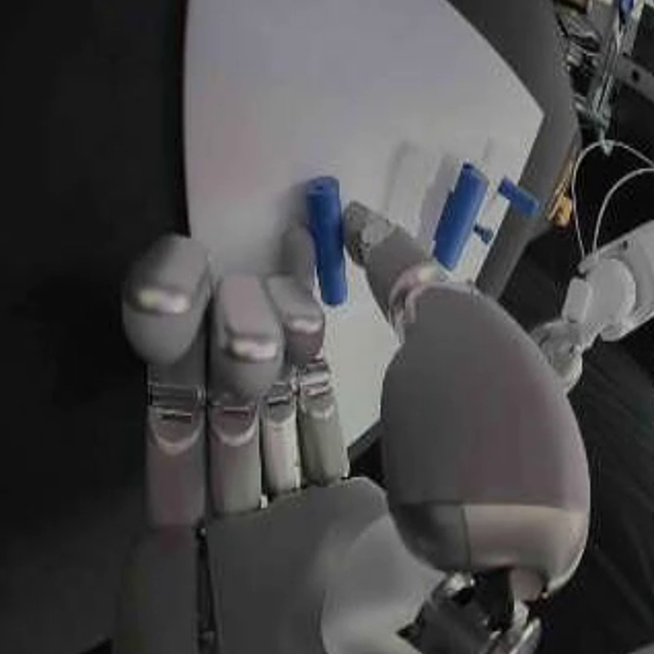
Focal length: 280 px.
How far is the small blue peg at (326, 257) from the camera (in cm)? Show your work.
True span ≈ 5.9 cm
Edge pixels: (320, 178), (330, 305)
Span in the image = sqrt((330 - 320)^2 + (305 - 178)^2) = 127 px
Depth = focal length * true span / span in the image = 280 * 5.9 / 127 = 13.0 cm
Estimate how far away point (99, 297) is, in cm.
7.6
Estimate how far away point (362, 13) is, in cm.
8.3
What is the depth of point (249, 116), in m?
0.081
